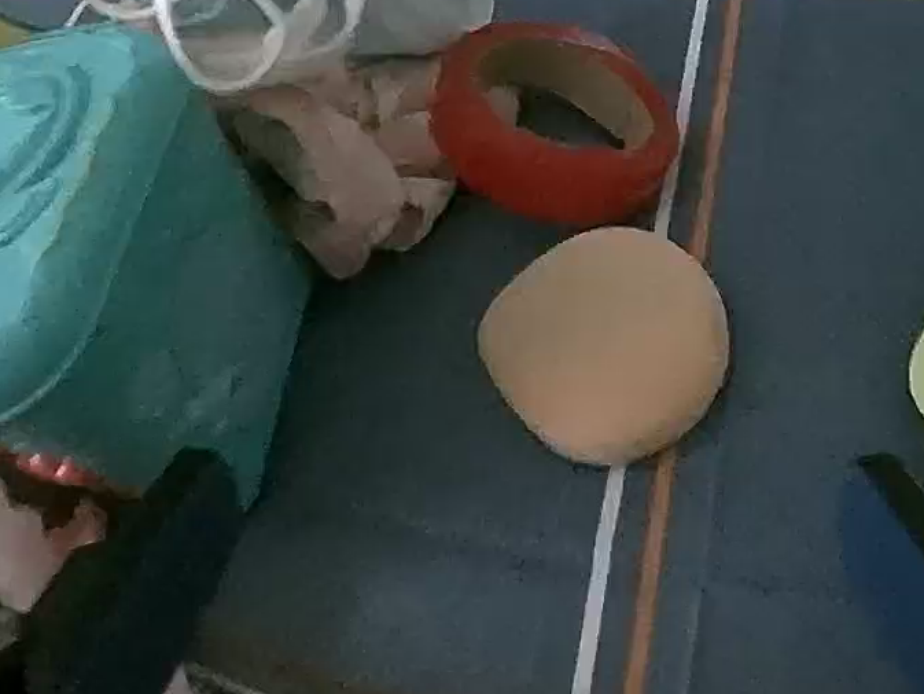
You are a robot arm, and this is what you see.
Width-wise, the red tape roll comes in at 5.6 cm.
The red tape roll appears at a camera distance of 18.2 cm.
